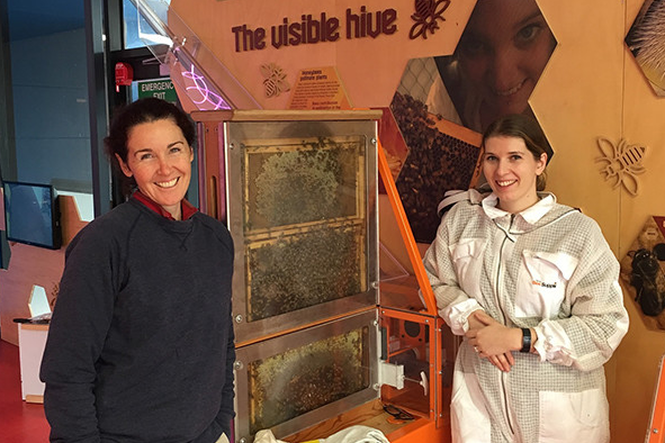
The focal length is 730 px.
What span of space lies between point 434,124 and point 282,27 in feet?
3.72

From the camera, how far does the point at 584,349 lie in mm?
2285

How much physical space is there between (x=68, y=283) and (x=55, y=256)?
151 inches

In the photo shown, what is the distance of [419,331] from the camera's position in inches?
105

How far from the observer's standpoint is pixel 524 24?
2956mm

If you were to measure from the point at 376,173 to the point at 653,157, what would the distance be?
3.31 ft

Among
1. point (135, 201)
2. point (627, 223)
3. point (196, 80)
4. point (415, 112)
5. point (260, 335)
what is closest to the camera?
point (135, 201)

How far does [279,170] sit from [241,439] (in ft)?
2.82

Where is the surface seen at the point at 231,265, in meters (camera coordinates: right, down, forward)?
(-0.28, 0.12, 1.99)

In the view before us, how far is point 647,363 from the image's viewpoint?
275 cm

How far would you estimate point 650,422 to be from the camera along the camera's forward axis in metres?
2.11

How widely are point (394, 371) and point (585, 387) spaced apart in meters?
0.69

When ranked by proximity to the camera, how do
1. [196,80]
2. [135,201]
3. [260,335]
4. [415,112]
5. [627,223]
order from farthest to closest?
1. [196,80]
2. [415,112]
3. [627,223]
4. [260,335]
5. [135,201]

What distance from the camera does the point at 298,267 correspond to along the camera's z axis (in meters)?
2.48

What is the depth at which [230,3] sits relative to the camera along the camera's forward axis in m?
4.25

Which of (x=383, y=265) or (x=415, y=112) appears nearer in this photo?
(x=383, y=265)

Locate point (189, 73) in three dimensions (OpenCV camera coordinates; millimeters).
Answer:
(-900, -932, 4610)

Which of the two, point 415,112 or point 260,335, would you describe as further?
point 415,112

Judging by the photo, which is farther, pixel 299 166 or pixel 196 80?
pixel 196 80

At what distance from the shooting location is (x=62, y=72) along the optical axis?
5673mm

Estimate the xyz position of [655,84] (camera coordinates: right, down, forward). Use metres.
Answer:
(1.16, -0.49, 2.62)

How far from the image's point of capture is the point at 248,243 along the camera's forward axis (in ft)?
7.46

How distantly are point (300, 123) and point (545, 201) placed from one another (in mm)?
846
